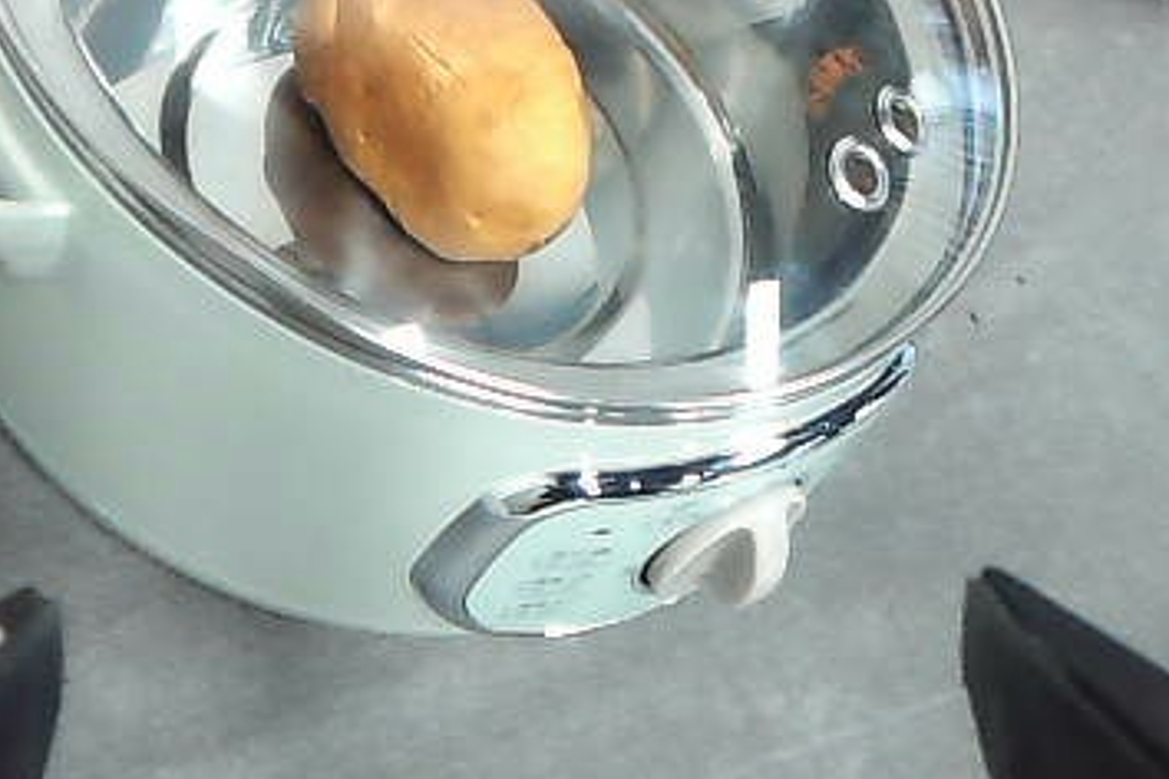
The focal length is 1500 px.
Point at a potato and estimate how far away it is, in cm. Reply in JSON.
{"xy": [444, 87], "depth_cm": 35.3}
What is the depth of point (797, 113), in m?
0.41
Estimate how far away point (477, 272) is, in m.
0.40
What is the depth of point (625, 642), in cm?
40.6
